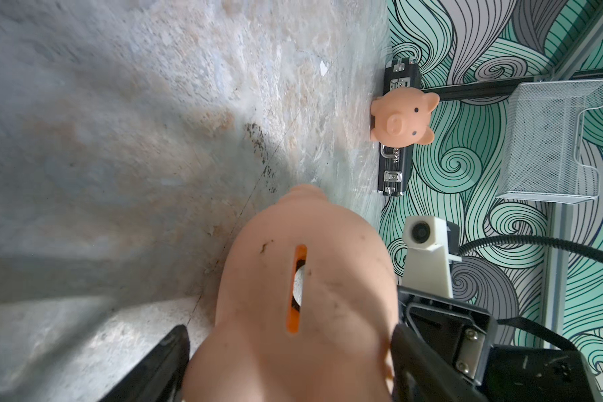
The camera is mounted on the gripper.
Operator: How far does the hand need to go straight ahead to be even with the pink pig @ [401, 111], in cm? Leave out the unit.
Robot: 36.9
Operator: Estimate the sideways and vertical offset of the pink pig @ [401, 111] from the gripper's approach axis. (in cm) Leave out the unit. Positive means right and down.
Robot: [20.8, -4.7]
